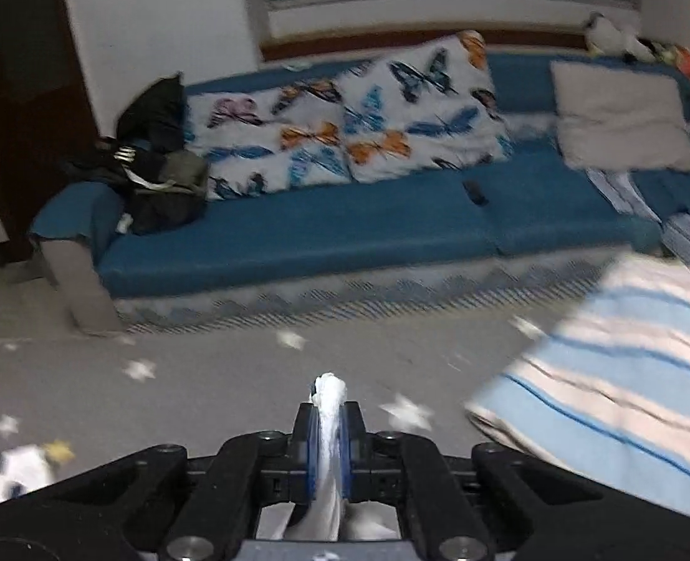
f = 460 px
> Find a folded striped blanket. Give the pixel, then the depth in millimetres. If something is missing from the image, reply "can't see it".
(x=657, y=388), 232 millimetres
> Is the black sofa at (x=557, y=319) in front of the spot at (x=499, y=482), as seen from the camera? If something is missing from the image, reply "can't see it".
can't see it
